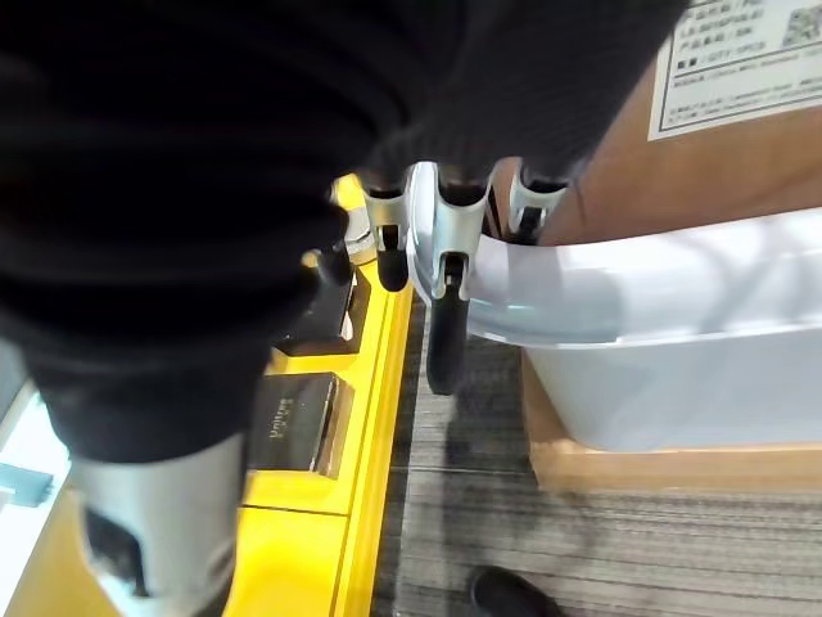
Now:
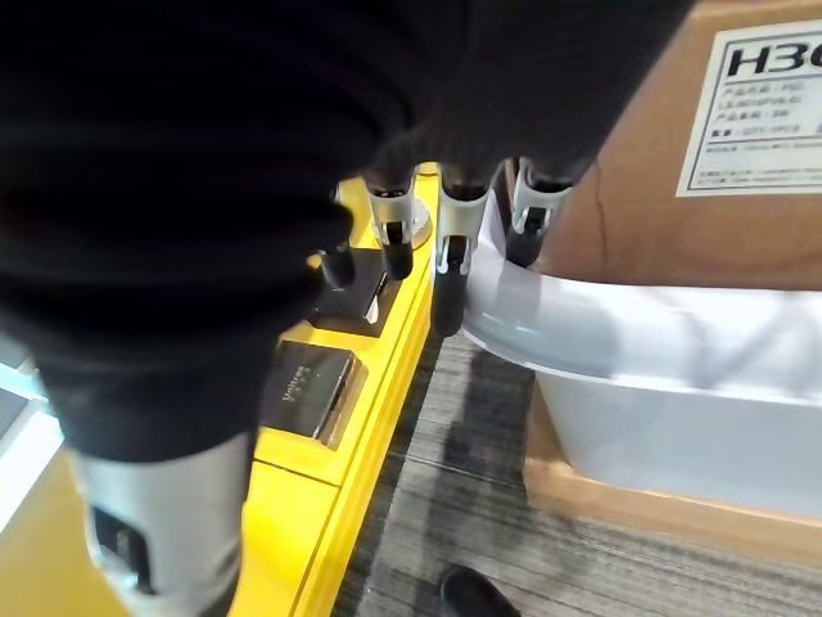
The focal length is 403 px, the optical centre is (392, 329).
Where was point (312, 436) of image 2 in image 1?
[309, 469]
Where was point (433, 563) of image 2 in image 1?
[458, 570]
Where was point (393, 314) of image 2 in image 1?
[368, 326]
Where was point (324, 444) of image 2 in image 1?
[323, 474]
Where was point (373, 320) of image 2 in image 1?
[348, 337]
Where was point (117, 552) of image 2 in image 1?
on the gripper
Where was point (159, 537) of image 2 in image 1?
on the gripper
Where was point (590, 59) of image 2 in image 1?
on the gripper
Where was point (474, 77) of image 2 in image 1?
on the gripper
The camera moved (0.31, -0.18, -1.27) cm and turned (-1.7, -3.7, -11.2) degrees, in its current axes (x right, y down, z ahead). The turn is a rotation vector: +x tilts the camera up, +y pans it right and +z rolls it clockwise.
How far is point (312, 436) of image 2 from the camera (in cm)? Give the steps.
Match in image 1: (309, 469)
Lens distortion: small
With the camera's turn undone = (309, 469) rotated by (1.7, 3.7, 11.2) degrees = (313, 438)
Shift in y = 438 − 436 = 2 px, too small to triangulate
Estimated depth ≈ 40.1 cm
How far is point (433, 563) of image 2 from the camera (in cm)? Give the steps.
Match in image 1: (458, 570)
Lens distortion: small
With the camera's turn undone = (458, 570) rotated by (1.7, 3.7, 11.2) degrees = (437, 567)
Shift in x = 437 − 433 = 4 px, too small to triangulate
Estimated depth ≈ 57.6 cm
